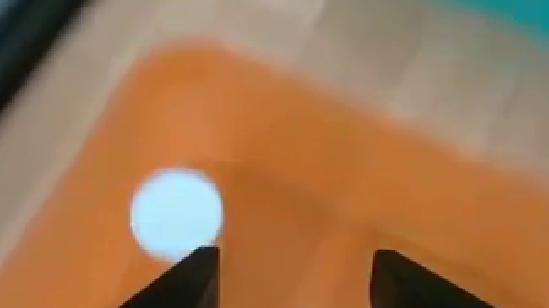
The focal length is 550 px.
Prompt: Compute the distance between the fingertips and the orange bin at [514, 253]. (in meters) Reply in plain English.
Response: Around 0.141 metres to the orange bin at [514, 253].

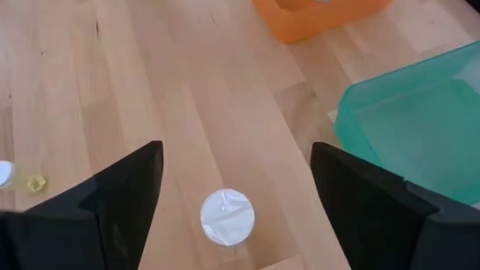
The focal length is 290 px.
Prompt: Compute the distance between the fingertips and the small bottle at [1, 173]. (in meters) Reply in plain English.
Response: Around 0.284 metres to the small bottle at [1, 173].

